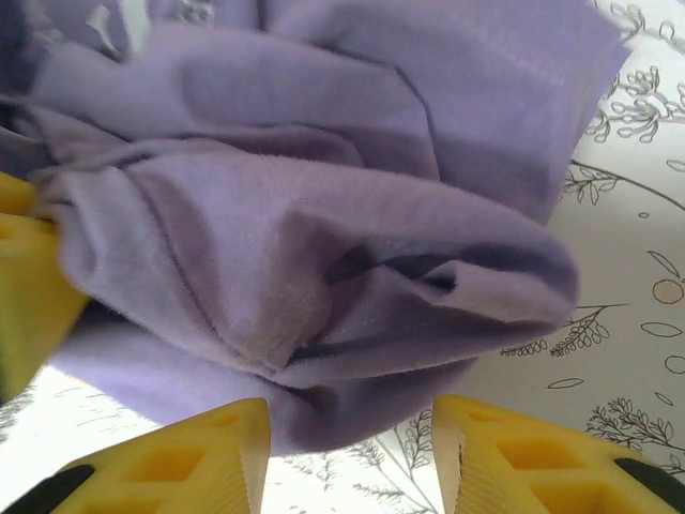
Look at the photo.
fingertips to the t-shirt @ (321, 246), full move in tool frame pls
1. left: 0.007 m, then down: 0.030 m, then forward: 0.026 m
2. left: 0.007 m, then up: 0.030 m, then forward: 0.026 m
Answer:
2
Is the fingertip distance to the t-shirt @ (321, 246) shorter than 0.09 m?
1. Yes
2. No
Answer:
1
